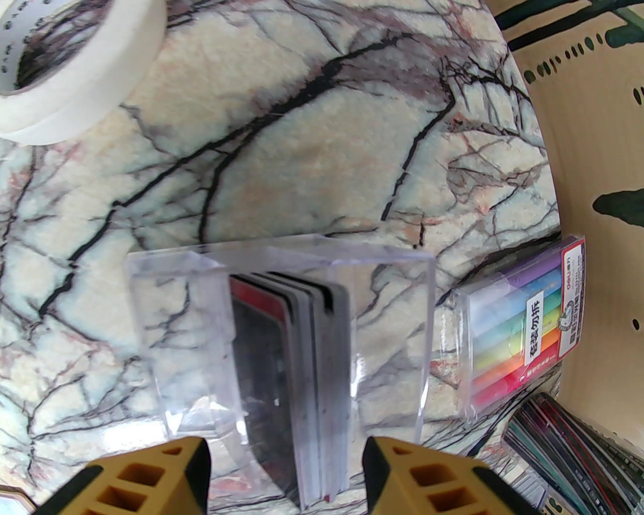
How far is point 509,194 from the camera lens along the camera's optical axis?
0.176m

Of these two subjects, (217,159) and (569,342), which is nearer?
(217,159)

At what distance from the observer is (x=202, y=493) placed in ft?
0.232

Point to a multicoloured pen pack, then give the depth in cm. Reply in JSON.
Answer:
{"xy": [522, 342], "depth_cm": 17.6}

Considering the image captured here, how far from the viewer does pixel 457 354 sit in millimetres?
186

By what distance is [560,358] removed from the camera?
0.190 meters

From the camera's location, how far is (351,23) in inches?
5.74

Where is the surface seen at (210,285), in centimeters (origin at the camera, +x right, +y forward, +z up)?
(-3.7, 15.5, -1.2)

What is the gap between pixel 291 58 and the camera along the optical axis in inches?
5.69

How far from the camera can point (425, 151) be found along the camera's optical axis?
0.163 m

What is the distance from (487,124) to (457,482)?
193 millimetres

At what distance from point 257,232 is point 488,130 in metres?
0.152

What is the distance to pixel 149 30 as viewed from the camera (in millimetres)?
110

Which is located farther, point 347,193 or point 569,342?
point 569,342

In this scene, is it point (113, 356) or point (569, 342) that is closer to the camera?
point (113, 356)

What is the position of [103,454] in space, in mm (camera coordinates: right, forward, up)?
(-118, 159, -123)

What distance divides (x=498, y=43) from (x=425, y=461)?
0.250 m

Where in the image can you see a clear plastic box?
(391, 327)

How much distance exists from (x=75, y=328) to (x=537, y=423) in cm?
32.8
